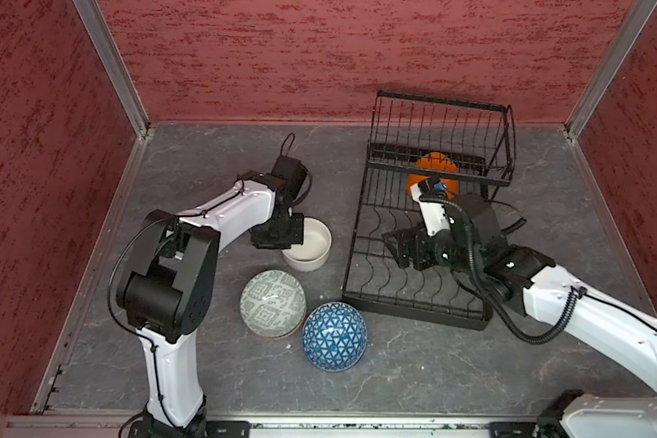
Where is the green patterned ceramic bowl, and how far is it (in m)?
(274, 303), 0.870 m
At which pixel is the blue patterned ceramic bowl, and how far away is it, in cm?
(335, 335), 84.5 cm
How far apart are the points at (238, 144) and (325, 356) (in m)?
0.597
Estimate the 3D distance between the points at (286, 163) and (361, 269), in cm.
30.2
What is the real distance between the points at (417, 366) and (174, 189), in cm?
68.0
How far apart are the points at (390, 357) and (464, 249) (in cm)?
30.2
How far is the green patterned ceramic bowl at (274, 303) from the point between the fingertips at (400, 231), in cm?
28.0
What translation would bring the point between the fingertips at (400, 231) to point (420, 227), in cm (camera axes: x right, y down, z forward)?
2.2, -1.7, -8.0
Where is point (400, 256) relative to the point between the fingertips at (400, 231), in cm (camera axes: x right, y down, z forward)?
-1.4, 2.9, -9.2
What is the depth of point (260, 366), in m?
0.843
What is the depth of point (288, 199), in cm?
76.4
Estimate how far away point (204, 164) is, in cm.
115.3
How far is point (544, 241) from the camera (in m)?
1.022
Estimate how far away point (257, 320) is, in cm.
84.5
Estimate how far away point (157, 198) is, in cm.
108.5
